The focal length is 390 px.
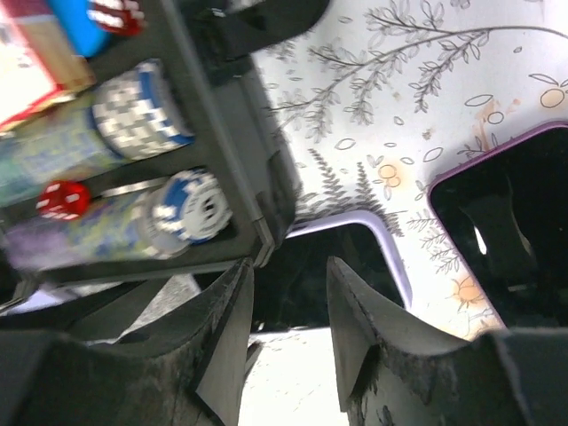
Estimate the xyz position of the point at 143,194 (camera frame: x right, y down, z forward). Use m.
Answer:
(-0.071, -0.009, 0.195)

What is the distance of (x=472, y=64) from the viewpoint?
16.8 centimetres

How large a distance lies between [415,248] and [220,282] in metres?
0.139

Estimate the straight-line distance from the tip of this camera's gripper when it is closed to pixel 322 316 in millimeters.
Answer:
115

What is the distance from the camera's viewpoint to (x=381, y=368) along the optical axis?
0.060 metres

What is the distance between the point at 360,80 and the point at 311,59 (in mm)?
28

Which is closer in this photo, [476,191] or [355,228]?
[476,191]

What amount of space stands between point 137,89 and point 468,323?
0.712 ft

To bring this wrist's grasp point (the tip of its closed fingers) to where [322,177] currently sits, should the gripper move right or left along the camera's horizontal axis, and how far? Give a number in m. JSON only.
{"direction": "right", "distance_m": 0.020}

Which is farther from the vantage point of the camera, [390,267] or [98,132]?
[390,267]

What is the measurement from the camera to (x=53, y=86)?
17.2cm

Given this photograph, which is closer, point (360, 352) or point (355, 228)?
point (360, 352)

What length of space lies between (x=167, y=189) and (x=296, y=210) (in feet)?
0.270

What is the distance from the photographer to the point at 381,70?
184mm

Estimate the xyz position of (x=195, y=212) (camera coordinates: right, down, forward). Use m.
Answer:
(-0.044, 0.000, 0.193)

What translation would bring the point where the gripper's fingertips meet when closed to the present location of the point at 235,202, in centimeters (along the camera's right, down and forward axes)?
(-2.5, -2.5, 3.8)

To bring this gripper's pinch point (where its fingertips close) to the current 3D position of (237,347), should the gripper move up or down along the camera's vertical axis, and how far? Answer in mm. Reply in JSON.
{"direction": "down", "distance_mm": 17}

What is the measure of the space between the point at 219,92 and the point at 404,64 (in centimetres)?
8.7

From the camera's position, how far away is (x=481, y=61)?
0.166 m

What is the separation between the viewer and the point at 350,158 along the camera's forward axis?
21.0cm

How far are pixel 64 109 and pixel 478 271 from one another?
225mm

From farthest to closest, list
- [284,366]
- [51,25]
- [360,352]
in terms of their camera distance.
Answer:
[284,366], [51,25], [360,352]

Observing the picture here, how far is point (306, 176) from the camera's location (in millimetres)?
224

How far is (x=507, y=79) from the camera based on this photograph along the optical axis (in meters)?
0.165

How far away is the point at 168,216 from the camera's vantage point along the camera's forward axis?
0.188m

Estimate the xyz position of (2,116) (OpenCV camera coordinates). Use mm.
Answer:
(-141, -48, 193)

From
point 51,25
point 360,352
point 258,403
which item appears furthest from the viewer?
point 258,403
